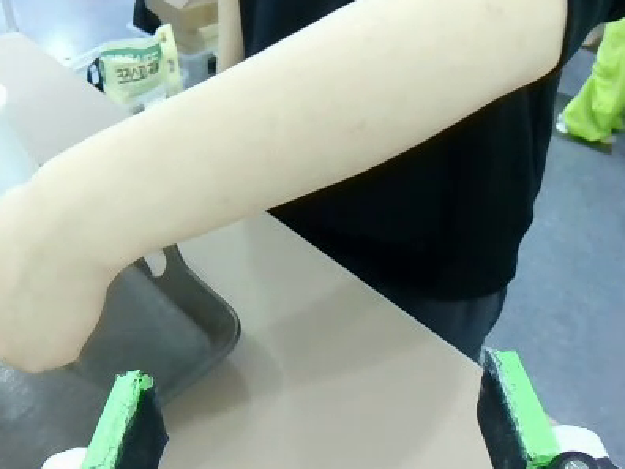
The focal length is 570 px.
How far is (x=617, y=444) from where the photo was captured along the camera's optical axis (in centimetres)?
112.7

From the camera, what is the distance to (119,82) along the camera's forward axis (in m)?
1.81

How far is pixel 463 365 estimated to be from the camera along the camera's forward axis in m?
0.40

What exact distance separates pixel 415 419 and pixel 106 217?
0.805 feet

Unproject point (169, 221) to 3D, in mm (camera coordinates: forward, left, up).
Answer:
(238, 60, 5)

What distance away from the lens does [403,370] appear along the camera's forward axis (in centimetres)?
39.4

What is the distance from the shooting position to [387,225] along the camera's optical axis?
0.51 m

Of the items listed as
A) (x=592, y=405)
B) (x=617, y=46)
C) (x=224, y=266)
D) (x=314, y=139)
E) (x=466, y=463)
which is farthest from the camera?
(x=617, y=46)

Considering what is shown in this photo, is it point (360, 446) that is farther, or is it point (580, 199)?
point (580, 199)

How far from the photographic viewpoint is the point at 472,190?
45.8 cm

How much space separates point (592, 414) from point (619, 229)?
0.66 metres

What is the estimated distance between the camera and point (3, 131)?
12.73 inches

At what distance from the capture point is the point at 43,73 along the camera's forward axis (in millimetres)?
690

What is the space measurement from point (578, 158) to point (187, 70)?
1468 mm

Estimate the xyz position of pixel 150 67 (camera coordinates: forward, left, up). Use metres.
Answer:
(1.861, 0.554, 0.575)

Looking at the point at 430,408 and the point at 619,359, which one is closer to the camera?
the point at 430,408

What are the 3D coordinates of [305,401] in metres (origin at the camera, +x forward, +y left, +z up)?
(0.376, 0.005, -0.113)

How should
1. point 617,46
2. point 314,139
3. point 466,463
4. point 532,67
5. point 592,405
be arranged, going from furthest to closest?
point 617,46, point 592,405, point 466,463, point 532,67, point 314,139

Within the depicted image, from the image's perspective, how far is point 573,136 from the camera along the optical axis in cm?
191.5

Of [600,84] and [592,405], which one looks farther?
[600,84]

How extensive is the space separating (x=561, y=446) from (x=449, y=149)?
1.156 ft

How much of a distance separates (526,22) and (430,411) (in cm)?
25.3

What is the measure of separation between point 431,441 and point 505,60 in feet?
0.79
